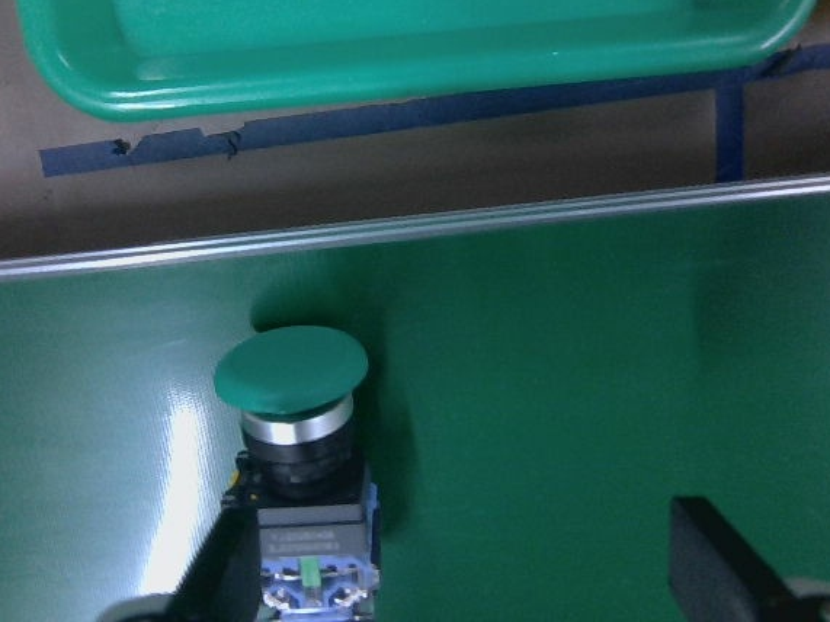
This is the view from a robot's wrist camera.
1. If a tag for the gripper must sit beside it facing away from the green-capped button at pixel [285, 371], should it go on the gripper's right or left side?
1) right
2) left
1
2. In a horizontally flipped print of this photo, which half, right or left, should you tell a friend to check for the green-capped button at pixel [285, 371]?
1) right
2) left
1
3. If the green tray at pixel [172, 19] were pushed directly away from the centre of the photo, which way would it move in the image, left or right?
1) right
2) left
2
